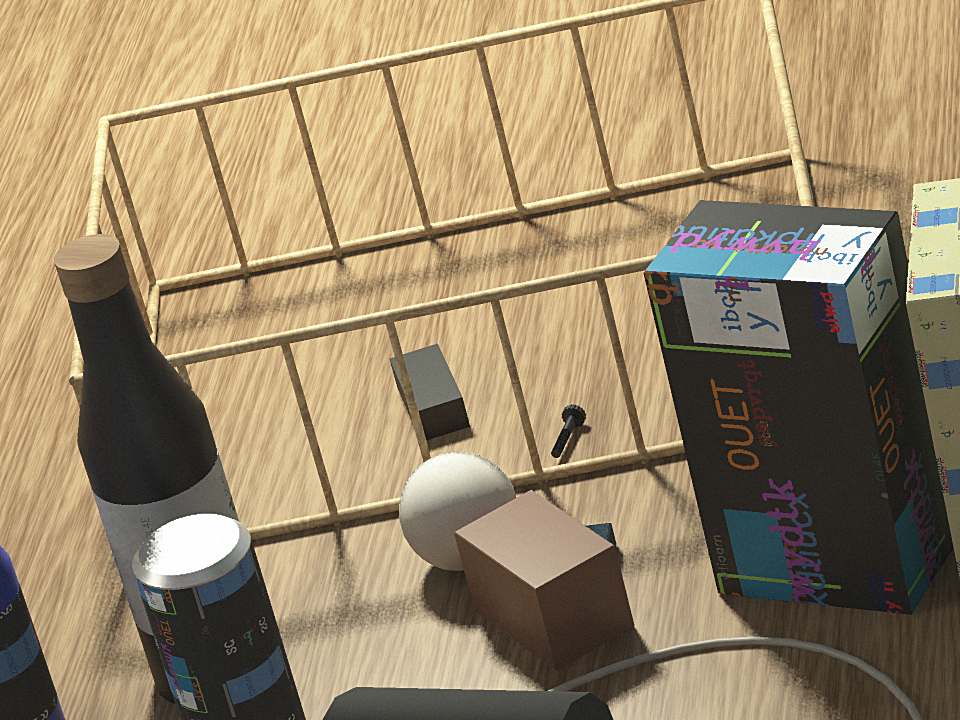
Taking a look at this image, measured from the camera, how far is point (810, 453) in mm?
1816

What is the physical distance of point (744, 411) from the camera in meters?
1.820

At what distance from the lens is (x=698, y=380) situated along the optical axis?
1.822m

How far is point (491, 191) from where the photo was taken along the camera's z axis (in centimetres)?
226.6

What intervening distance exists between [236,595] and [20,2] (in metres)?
0.933

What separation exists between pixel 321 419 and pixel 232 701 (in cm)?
33.8

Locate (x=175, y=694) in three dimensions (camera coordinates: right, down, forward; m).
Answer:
(-0.134, 0.147, 1.799)

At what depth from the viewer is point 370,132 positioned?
7.736 ft

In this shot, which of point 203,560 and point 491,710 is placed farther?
point 203,560

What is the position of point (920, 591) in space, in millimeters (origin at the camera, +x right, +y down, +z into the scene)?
(199, 104, 1849)

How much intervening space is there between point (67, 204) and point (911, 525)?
70.3cm

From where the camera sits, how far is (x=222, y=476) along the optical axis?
73.66 inches

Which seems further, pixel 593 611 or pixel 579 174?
pixel 579 174

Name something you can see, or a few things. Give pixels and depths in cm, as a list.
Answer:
- bolt (571, 421): 203.0 cm
- block (544, 579): 184.9 cm

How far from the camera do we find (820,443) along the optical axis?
181.0cm

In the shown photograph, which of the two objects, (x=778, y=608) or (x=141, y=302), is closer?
(x=778, y=608)

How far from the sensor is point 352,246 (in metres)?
2.237

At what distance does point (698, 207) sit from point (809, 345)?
95 mm
